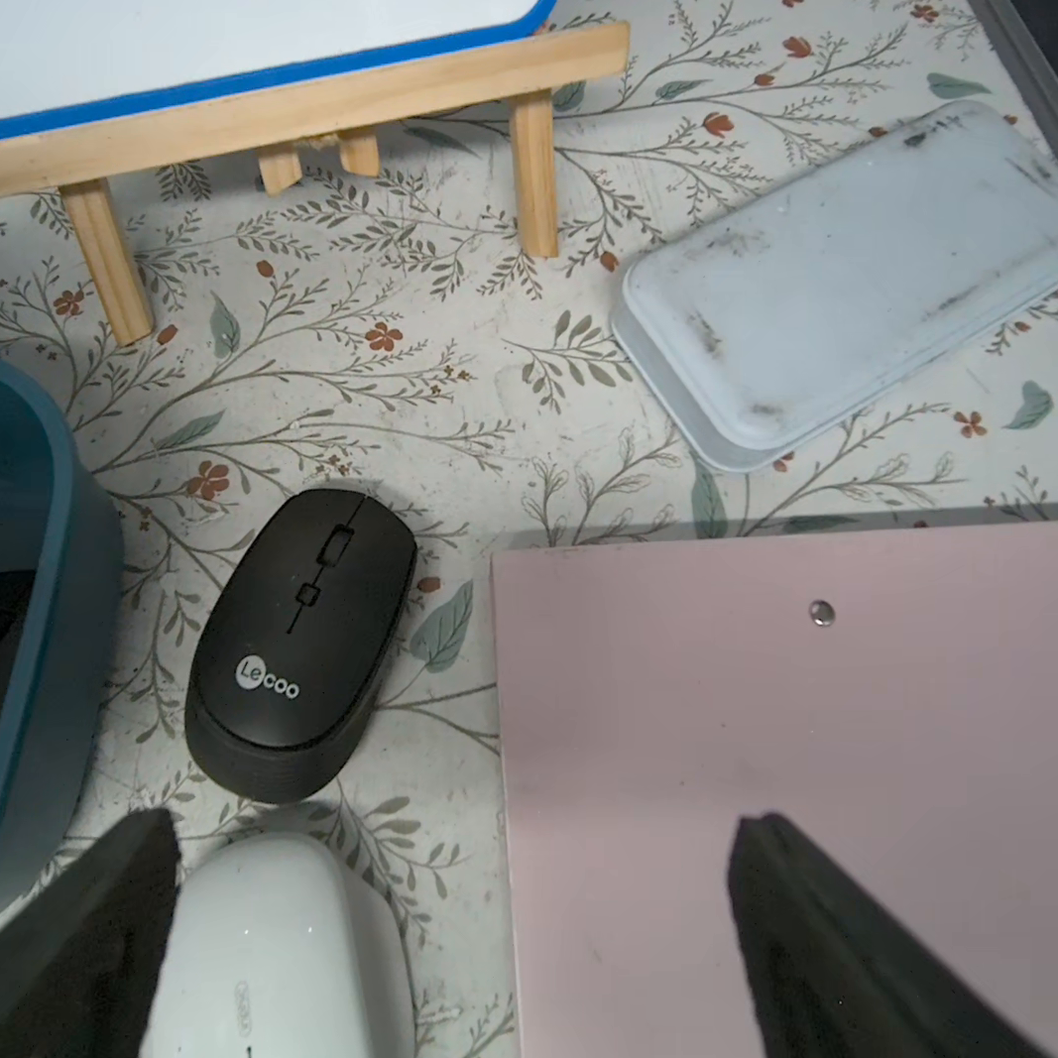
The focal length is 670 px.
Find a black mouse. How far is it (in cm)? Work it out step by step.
Pixel: (295, 639)
Endpoints: (210, 617), (380, 668)
Apparent size = sqrt((380 - 210)**2 + (668 - 617)**2) = 177 px
True size ~ 5.7 cm
Distance = focal length * true size / apparent size = 670 * 5.7 / 177 = 21.6 cm
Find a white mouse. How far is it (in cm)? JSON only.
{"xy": [283, 994], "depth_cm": 17.4}
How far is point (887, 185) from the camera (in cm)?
28.3
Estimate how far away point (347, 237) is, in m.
0.309
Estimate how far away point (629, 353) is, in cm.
28.0
